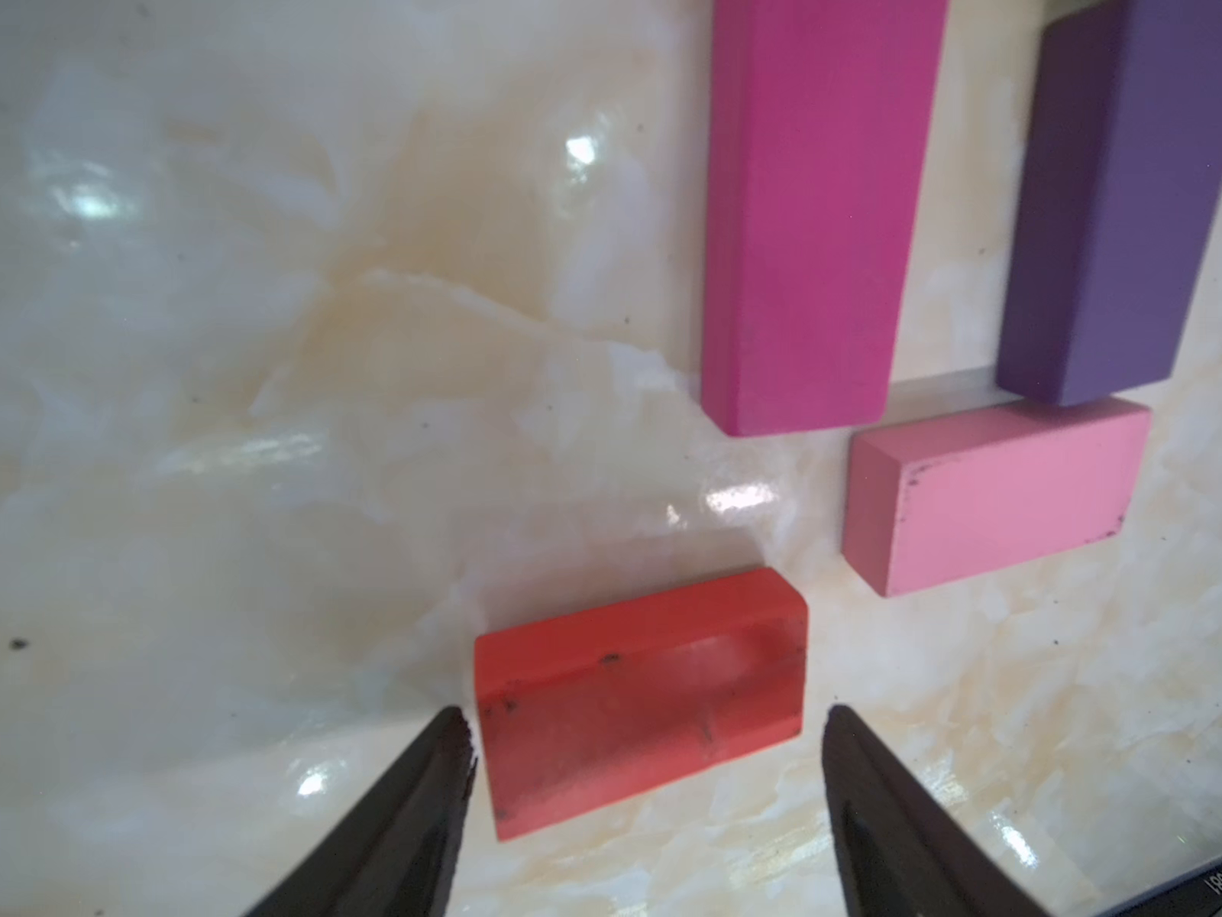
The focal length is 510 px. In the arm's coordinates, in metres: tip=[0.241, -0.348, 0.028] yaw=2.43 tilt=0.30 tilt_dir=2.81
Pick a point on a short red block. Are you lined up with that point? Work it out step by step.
Short red block: at (637, 700)
Going straight down, the gripper lands at: (649, 737)
Offset right in the picture ≈ -0.002 m
Offset up in the picture ≈ 0.010 m
Picture right, in the arm's axes = (cos(yaw), sin(yaw)) = (cos(2.43), sin(2.43)) = (-0.757, 0.653)
Picture up, in the arm's axes = (-sin(yaw), cos(yaw)) = (-0.653, -0.757)
Move = offset right * picture right + offset up * picture up = -0.002 * (-0.757, 0.653) + 0.010 * (-0.653, -0.757) = (-0.005, -0.009) m
Goal = tip + move = (0.241, -0.348) + (-0.005, -0.009) = (0.236, -0.357) m
Distance to move = sqrt((-0.005)^2 + (-0.009)^2) = 0.010 m
Lined up (within 0.02 m)? 0.010 < 0.02, so yes
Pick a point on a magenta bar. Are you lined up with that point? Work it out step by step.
Magenta bar: at (812, 214)
Going straight down, the gripper lands at: (649, 737)
Offset right in the picture ≈ 0.024 m
Offset up in the picture ≈ 0.084 m
Picture right, in the arm's axes = (cos(yaw), sin(yaw)) = (cos(2.43), sin(2.43)) = (-0.757, 0.653)
Picture up, in the arm's axes = (-sin(yaw), cos(yaw)) = (-0.653, -0.757)
Move = offset right * picture right + offset up * picture up = 0.024 * (-0.757, 0.653) + 0.084 * (-0.653, -0.757) = (-0.073, -0.048) m
Goal = tip + move = (0.241, -0.348) + (-0.073, -0.048) = (0.168, -0.396) m
Distance to move = sqrt((-0.073)^2 + (-0.048)^2) = 0.087 m
Lined up (within 0.02 m)? 0.087 >= 0.02, so no
